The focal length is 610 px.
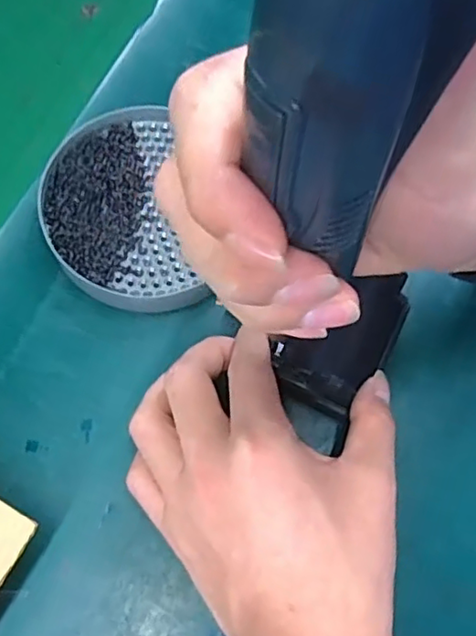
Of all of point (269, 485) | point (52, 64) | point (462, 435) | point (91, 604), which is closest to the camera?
point (269, 485)

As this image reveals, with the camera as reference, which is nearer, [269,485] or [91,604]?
[269,485]

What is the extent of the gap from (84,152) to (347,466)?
0.715 ft

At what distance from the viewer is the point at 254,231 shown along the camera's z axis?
14.0 centimetres

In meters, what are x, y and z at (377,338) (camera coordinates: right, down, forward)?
(0.067, 0.011, 0.297)

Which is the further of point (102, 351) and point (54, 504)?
point (102, 351)

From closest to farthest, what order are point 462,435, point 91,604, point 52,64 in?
point 91,604, point 462,435, point 52,64

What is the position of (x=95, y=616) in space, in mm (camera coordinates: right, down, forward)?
(-66, 139, 269)

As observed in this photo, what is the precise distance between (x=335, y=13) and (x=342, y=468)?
0.598 feet

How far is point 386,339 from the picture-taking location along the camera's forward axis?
0.297 metres

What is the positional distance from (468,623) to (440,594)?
0.017 metres

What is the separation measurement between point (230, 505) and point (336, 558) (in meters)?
0.044

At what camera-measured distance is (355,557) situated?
0.224 metres

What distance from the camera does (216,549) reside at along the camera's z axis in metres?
0.239

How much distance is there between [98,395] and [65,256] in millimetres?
75

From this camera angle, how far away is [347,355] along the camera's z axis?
298 millimetres

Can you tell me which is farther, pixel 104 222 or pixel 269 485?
pixel 104 222

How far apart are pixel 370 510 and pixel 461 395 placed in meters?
0.111

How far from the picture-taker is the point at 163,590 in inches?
10.73

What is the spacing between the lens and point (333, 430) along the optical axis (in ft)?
1.011

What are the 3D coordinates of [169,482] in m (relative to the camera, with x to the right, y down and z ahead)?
(-0.030, 0.073, 0.259)

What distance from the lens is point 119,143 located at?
34.4 cm

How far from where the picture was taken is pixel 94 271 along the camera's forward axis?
1.038ft
